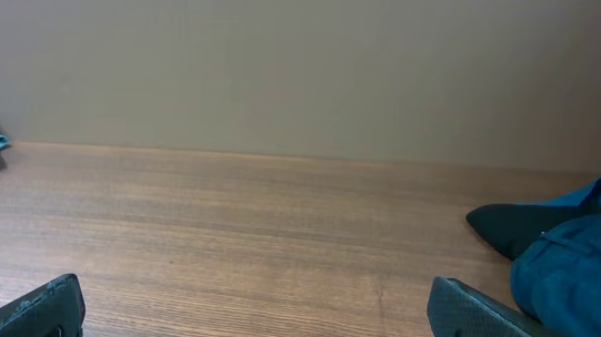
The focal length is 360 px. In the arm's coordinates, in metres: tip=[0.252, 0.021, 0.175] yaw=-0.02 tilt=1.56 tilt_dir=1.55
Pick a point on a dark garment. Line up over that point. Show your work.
Dark garment: pixel (568, 272)
Spot straight below the gripper: below the picture
Offset right in the picture ≈ 0.250 m
Offset up in the picture ≈ 0.158 m
Picture right, in the arm's axes = (cos(yaw), sin(yaw)) = (cos(-0.02), sin(-0.02)) = (1.000, -0.020)
Picture up, in the arm's axes = (-sin(yaw), cos(yaw)) = (0.020, 1.000)
Move = offset right × picture right + offset up × picture up = 0.250 × (1.000, -0.020) + 0.158 × (0.020, 1.000) = (0.253, 0.153) m
Target = tip + move = (0.252, 0.021) + (0.253, 0.153) = (0.505, 0.174) m
Length of the move = √(0.253² + 0.153²) = 0.296 m
Lined up before the move (within 0.02 m)? 0.296 ≥ 0.02, so no
